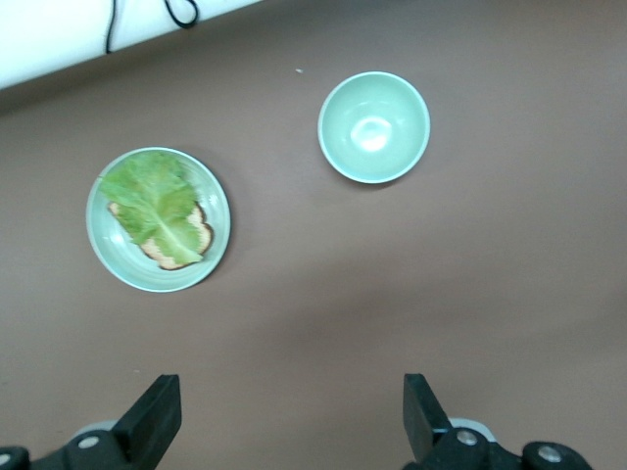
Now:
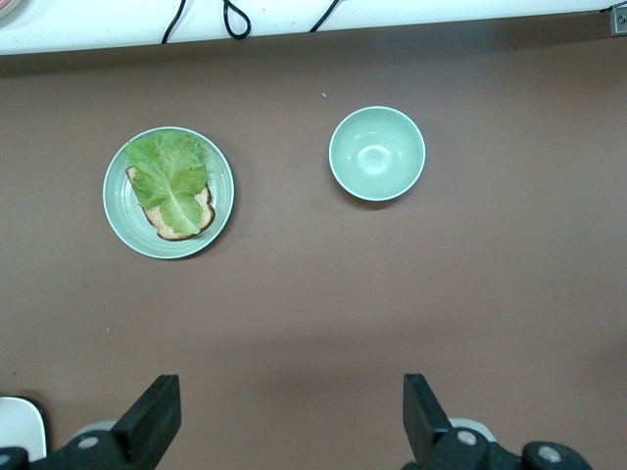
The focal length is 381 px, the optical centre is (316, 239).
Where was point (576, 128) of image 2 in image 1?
[598, 41]
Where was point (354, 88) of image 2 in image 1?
[331, 55]
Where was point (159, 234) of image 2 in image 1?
[161, 266]
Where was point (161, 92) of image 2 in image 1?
[120, 110]
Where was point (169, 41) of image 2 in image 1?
[114, 49]
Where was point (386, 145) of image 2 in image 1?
[382, 115]
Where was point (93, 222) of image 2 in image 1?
[90, 268]
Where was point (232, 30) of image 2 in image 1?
[179, 19]
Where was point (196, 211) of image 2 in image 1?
[192, 234]
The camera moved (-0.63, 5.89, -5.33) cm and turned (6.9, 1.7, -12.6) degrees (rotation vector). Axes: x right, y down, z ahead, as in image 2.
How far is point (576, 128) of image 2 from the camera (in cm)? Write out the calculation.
Same point in image 1: (598, 41)
Lens distortion: small
With the camera's turn undone = (598, 41) rotated by (-6.9, -1.7, 12.6) degrees = (598, 159)
Parallax in y = 159 - 128 = 31 px
Pixels from centre = 159 - 239 = -80 px
Depth = (focal length * move down - pixels from centre * move ahead) / parallax = (381 * 5.89 - (-80) * (-5.33)) / 31 = (2244.09 - 426.4) / 31 = 1817.69 / 31 = 58.6 cm
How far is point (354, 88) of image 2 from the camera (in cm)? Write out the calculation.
Same point in image 1: (331, 55)
Lens distortion: small
With the camera's turn undone = (331, 55) rotated by (-6.9, -1.7, 12.6) degrees = (352, 115)
Parallax in y = 115 - 88 = 27 px
Pixels from centre = 115 - 239 = -124 px
Depth = (focal length * move down - pixels from centre * move ahead) / parallax = (381 * 5.89 - (-124) * (-5.33)) / 27 = (2244.09 - 660.92) / 27 = 1583.17 / 27 = 58.6 cm
